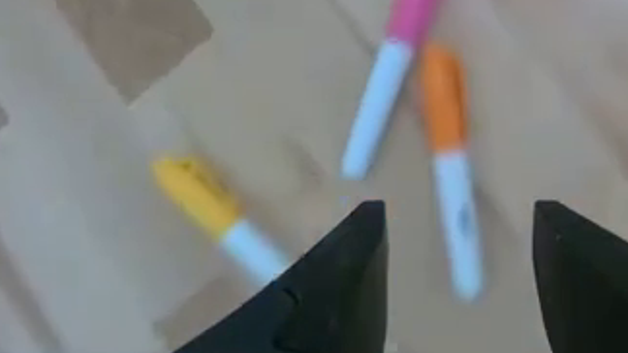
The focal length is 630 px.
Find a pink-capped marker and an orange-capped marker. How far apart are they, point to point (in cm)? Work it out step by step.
Pink-capped marker: pixel (417, 0), depth ≈ 21.7 cm
Orange-capped marker: pixel (442, 84), depth ≈ 21.9 cm
Difference across the image ≈ 3.0 cm
Depth difference = 21.9 - 21.7 = 0.2 cm
Distance = √(difference across the image² + depth difference²) = √(3.0² + 0.2²) = 3.0 cm
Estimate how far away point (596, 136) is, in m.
0.219
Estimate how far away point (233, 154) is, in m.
0.238
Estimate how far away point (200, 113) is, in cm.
24.0
